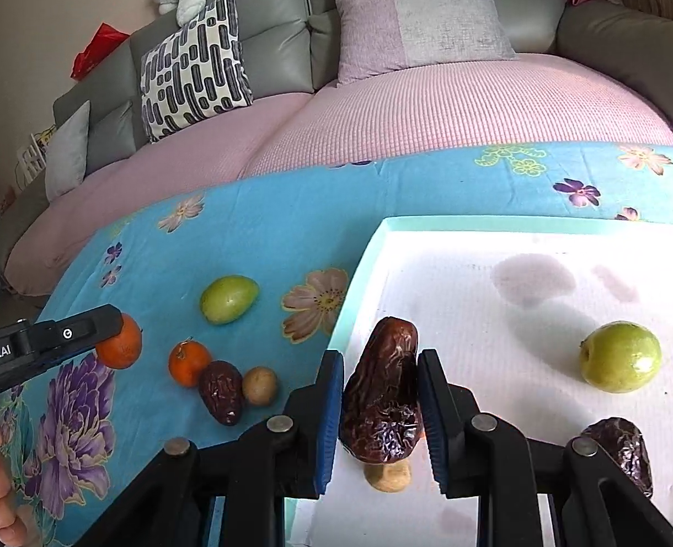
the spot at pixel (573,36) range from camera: 522 millimeters.
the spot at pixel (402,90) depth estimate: 518 millimeters.
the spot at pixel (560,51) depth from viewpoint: 588 millimeters.
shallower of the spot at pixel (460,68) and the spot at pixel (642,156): The spot at pixel (642,156).
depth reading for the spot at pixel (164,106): 812 millimeters.
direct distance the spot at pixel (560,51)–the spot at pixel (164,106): 1101 millimeters.
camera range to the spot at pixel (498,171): 301 millimeters.
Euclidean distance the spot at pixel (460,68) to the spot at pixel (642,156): 411 millimeters.
